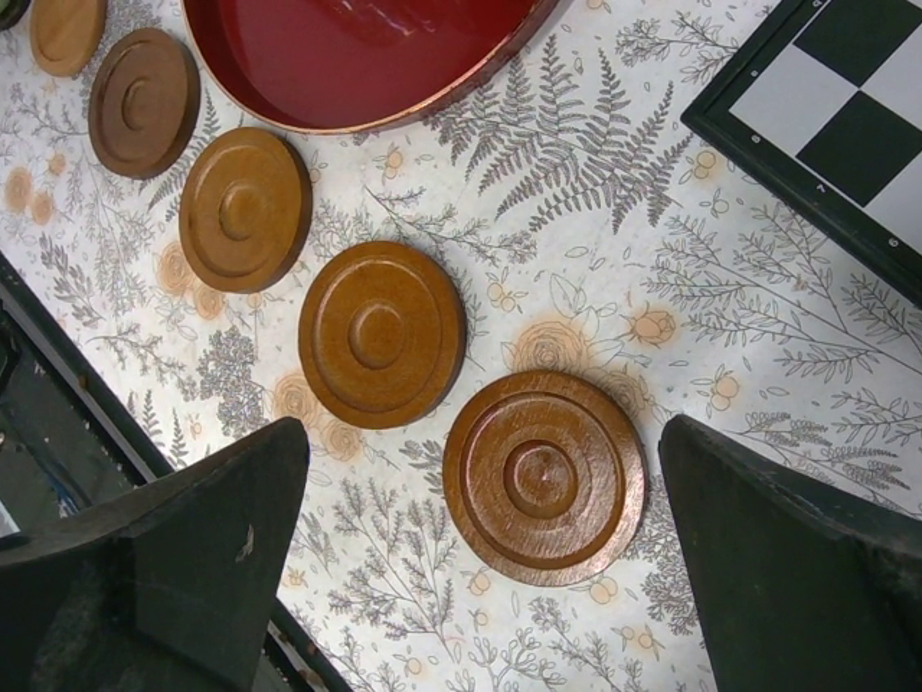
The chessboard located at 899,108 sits 226 millimeters from the gripper's fingertips.
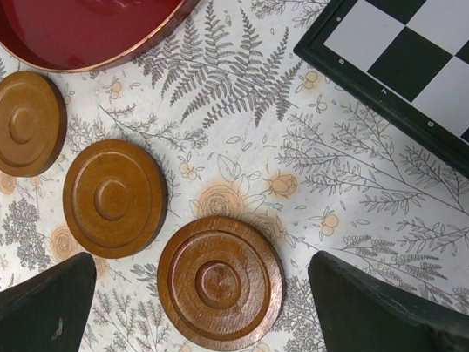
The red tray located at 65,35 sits 324 millimeters from the gripper's fingertips.
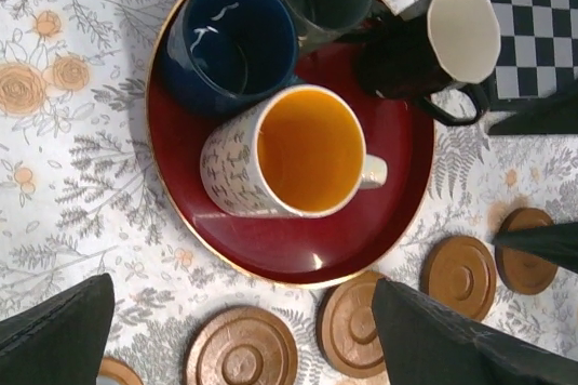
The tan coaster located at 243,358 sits 288 millimeters from the gripper's fingertips.
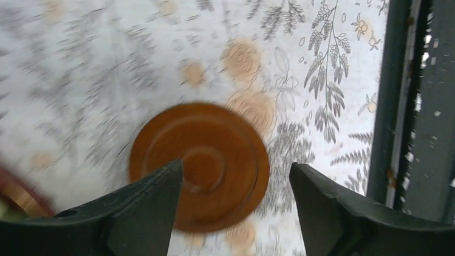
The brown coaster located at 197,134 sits 61 millimeters from the gripper's fingertips.
